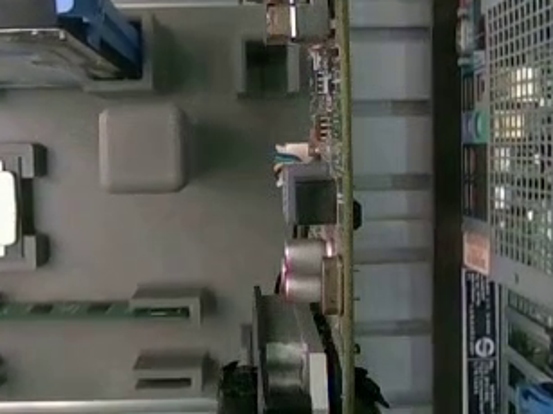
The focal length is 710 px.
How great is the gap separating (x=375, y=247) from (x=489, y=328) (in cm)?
7.2

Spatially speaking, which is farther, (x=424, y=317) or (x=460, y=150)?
(x=424, y=317)

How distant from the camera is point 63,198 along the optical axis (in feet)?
1.225

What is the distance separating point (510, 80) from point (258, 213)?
0.478 feet

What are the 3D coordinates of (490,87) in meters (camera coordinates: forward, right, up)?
(0.322, 0.098, 0.055)

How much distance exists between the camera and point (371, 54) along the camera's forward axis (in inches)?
14.92

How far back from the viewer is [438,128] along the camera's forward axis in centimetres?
36.5

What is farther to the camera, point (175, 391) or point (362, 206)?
point (362, 206)

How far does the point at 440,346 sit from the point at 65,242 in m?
0.205

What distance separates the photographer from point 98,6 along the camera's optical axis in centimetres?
23.1

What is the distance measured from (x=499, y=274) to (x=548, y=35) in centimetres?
11.0

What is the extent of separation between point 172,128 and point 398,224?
18.7cm

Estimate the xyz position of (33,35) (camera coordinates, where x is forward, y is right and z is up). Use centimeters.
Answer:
(22.4, -7.8, 5.5)

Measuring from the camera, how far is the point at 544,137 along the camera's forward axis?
0.264m

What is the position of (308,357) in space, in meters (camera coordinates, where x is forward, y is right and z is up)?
(0.121, 0.005, -0.025)

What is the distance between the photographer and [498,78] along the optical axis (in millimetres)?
314

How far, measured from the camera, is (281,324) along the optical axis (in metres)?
0.134

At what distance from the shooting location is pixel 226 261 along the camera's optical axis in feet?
1.247

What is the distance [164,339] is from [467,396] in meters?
0.162

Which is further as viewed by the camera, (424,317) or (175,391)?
(424,317)

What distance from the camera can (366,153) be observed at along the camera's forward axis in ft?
1.259
